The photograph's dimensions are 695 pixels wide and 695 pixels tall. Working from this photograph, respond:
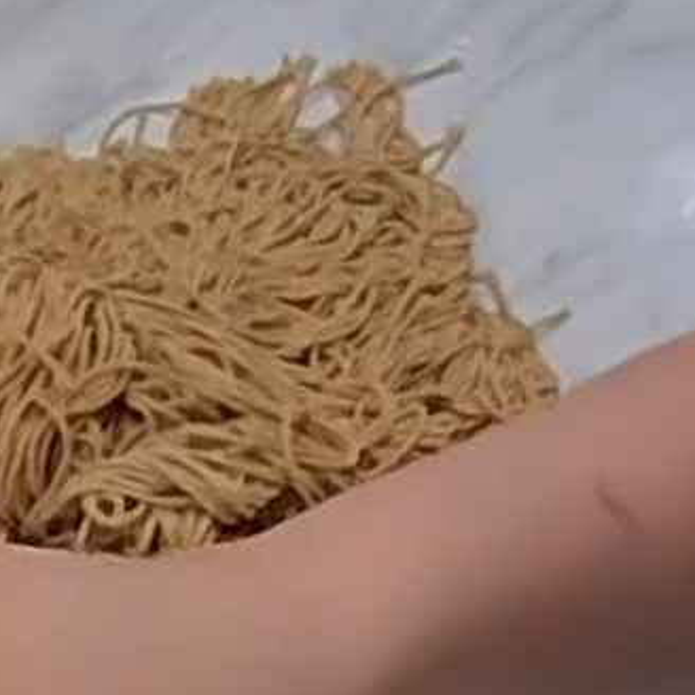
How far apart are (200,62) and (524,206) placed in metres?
0.145

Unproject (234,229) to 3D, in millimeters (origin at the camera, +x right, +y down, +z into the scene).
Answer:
(-36, -38, 525)

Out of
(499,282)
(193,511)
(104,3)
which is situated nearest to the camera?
(193,511)

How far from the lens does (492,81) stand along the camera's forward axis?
1.964 ft

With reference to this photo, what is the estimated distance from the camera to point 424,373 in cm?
48.9

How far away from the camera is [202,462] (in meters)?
0.405

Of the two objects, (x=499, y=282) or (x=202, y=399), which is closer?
(x=202, y=399)

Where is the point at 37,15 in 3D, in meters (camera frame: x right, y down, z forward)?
(-0.124, -0.132, 0.648)

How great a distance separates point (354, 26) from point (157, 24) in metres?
0.077

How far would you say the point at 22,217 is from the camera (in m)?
0.551

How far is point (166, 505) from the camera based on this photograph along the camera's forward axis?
0.397 m

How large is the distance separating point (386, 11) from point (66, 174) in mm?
150

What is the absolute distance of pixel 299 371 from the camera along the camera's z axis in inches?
18.60

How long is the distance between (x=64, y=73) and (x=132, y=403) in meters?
0.247

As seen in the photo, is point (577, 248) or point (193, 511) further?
point (577, 248)

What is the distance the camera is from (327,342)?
1.603 feet

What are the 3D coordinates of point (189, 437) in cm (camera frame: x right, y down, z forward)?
(-4.0, 2.2, 41.3)

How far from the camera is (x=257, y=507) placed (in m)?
0.406

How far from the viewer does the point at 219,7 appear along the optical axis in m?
0.635

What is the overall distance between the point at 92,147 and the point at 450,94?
133mm

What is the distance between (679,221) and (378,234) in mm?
105

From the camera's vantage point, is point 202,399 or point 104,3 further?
point 104,3

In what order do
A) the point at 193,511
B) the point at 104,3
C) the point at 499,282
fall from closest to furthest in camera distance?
the point at 193,511, the point at 499,282, the point at 104,3
